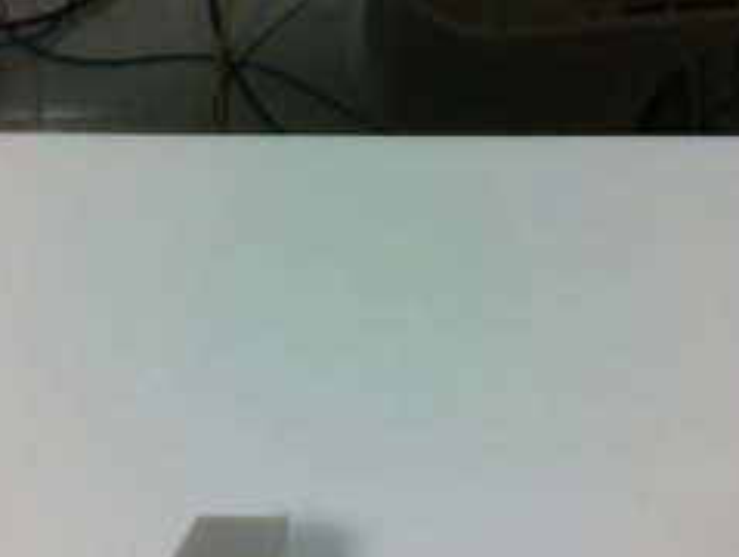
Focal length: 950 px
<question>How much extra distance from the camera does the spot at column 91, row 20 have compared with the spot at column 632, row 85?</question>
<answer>279 mm</answer>
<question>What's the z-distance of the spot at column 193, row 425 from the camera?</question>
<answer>331 mm</answer>
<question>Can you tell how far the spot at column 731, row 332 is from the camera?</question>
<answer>338 mm</answer>
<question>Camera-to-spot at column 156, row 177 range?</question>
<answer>330 mm</answer>
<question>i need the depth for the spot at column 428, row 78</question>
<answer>962 mm</answer>
